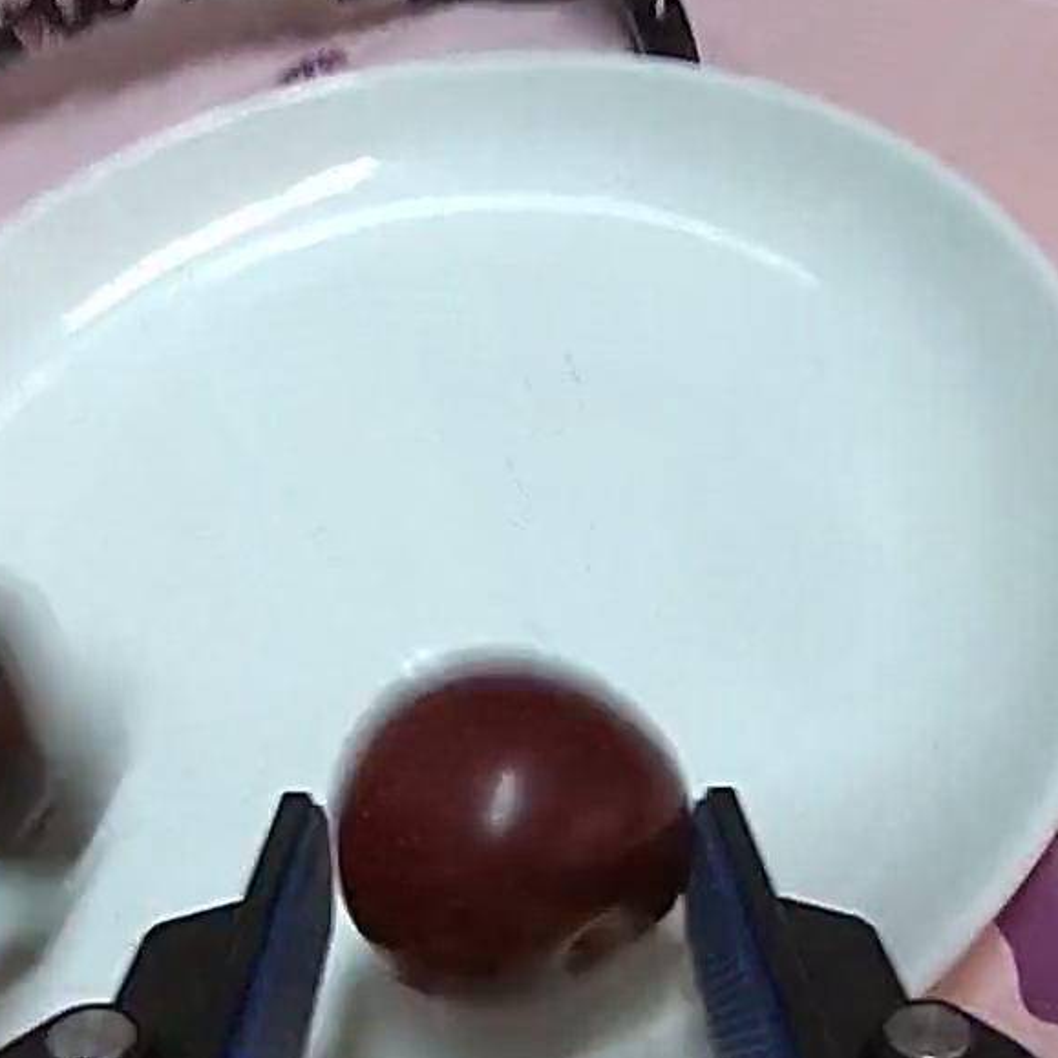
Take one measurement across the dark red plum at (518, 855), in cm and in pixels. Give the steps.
True size ≈ 3.5 cm
Opposite edges: (477, 663), (542, 967)
Size in pixels = √((542 − 477)² + (967 − 663)²) = 311 px
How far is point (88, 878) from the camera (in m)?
0.164
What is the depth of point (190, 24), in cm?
40.0
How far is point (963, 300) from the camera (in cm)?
19.0
